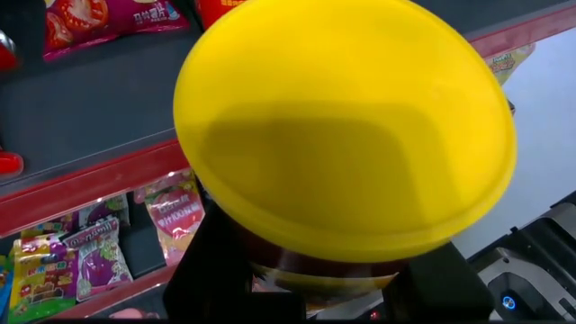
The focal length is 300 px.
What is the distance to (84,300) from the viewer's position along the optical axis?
58.3 centimetres

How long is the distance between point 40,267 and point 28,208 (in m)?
0.461

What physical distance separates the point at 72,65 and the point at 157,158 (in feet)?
0.570

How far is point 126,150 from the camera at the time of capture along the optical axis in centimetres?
27.8

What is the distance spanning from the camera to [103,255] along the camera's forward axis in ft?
1.979

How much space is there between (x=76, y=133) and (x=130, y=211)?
42.8 cm

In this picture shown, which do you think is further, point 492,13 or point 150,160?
point 492,13

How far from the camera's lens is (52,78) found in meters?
0.327

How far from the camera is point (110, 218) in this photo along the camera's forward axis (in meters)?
0.638

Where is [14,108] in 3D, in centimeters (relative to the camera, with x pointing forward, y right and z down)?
(30.4, -28.6, -6.3)

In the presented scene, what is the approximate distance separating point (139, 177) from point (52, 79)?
0.536 feet

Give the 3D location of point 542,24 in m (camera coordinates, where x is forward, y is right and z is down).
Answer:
(0.426, 0.372, -0.211)

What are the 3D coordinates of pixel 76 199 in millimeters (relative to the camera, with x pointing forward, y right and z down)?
(278, -202, 30)

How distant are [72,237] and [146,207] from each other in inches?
5.95

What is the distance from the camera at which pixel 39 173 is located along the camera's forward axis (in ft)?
0.871

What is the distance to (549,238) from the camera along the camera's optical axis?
420 mm

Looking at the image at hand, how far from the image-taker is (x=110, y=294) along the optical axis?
594mm

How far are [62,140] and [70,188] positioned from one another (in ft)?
0.170

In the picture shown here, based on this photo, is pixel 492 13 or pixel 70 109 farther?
pixel 492 13

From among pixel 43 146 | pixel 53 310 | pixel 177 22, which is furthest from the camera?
pixel 53 310

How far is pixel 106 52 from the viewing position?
0.349m

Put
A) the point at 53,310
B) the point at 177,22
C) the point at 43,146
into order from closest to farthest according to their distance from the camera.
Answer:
the point at 43,146 → the point at 177,22 → the point at 53,310

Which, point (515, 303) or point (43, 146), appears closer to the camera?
point (43, 146)
